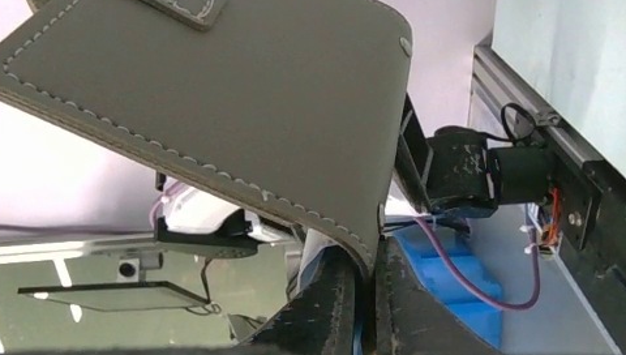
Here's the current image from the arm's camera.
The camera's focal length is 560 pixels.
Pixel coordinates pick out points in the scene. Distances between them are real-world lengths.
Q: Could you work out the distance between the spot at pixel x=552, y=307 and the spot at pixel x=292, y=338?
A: They're about 23.7 inches apart.
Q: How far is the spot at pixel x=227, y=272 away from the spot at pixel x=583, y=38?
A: Around 29.0 inches, point to point.
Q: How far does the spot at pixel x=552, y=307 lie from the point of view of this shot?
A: 23.7 inches or so.
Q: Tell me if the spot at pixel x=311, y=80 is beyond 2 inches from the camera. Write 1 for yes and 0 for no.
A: 1
